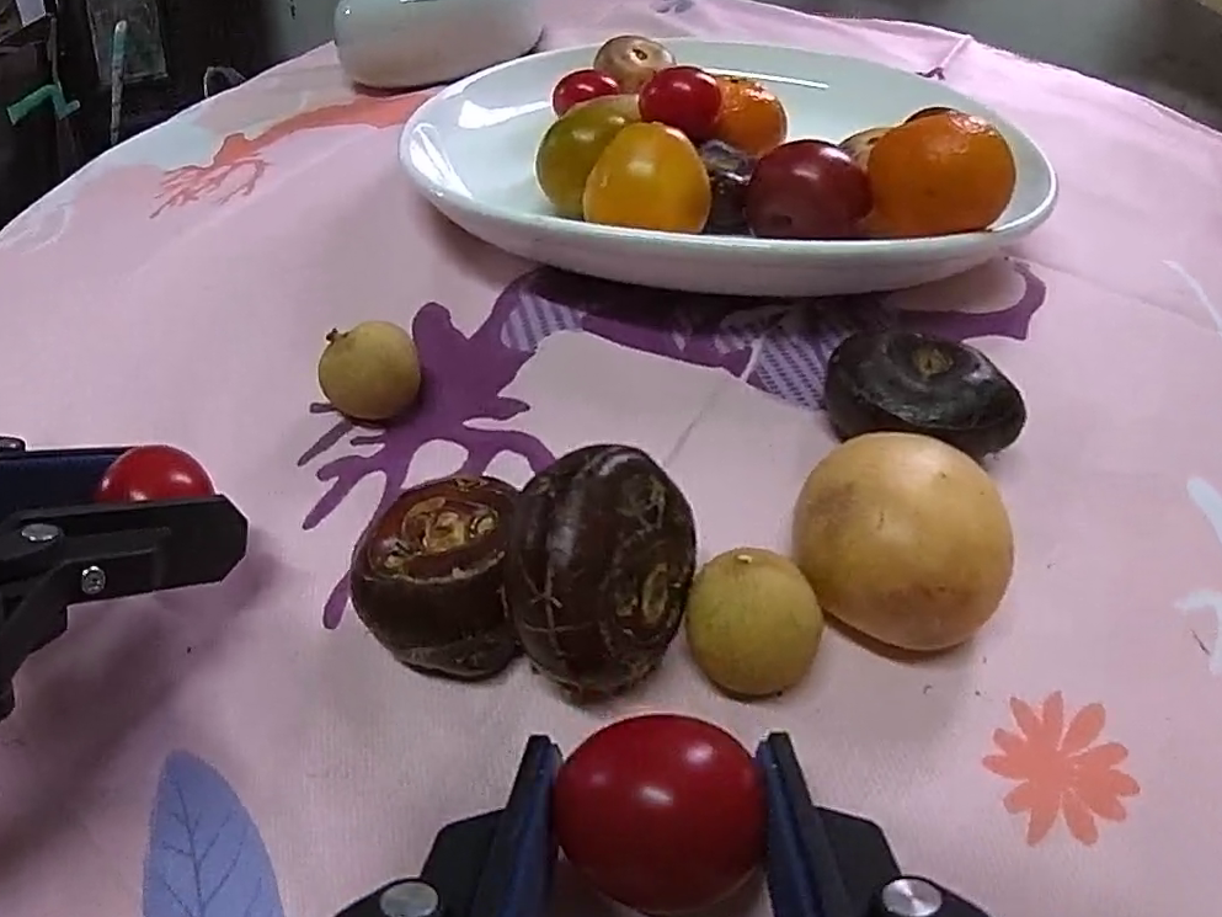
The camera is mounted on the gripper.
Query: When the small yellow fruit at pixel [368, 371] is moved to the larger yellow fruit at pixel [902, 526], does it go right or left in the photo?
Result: right
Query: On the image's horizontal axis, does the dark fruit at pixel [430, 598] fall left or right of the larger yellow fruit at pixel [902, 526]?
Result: left
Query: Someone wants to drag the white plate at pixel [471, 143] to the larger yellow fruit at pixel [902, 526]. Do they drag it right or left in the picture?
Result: right
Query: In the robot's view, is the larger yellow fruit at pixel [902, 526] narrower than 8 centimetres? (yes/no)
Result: Yes
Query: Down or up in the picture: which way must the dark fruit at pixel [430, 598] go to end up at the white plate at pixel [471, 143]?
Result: up
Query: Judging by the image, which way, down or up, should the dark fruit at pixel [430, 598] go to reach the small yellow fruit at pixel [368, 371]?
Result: up
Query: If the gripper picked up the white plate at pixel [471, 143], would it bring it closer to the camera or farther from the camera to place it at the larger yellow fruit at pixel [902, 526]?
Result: closer
